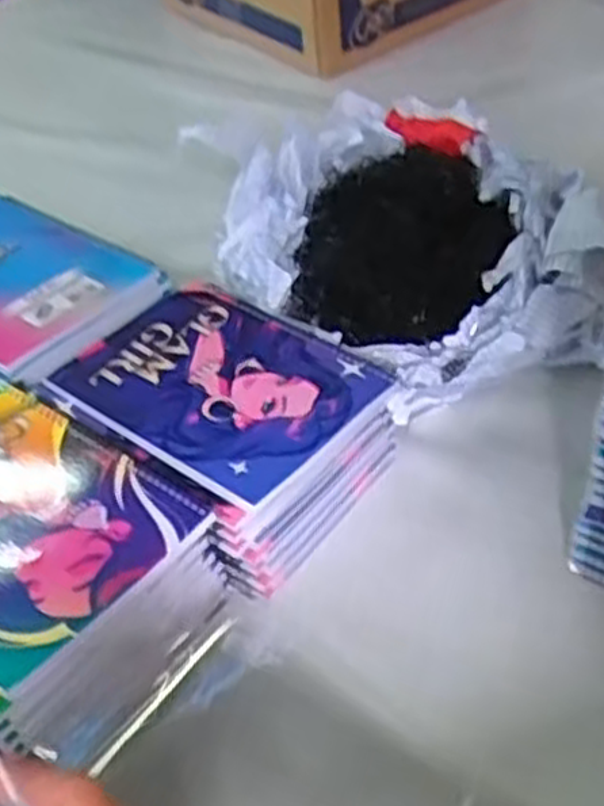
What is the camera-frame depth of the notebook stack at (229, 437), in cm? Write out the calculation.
Edge pixels: (145, 308), (345, 514)
Real size across the line of sight ~ 20.2 cm
Size in the image = sqrt((345 - 145)**2 + (514 - 308)**2) = 287 px
Focal length ~ 950 px
Depth = focal length * real size / size in the image = 950 * 20.2 / 287 = 66.9 cm
